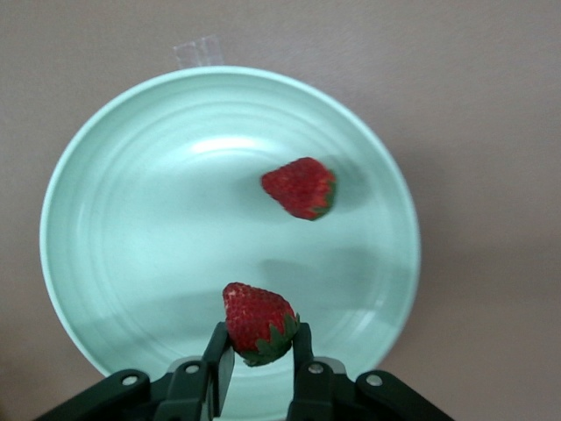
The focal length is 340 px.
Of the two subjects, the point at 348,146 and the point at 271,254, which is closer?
the point at 348,146

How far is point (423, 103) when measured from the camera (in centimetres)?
18.6

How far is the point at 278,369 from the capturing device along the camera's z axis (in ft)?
0.68

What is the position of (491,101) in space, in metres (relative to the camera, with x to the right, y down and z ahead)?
(0.115, -0.062, 0.186)

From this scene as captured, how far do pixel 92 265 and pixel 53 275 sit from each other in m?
0.02

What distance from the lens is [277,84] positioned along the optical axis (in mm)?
163

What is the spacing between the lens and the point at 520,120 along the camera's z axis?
0.19 m

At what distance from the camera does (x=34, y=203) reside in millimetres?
199

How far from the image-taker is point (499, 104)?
0.19 meters

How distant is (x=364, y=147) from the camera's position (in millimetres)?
170

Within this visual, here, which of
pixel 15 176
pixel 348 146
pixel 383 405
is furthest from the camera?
pixel 15 176

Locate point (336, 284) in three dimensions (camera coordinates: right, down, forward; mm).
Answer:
(31, 42, 201)

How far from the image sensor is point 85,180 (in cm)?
17.9

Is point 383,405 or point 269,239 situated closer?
point 383,405

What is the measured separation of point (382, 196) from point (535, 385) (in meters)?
0.17

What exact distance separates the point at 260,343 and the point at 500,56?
0.19m

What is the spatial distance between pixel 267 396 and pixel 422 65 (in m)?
0.21
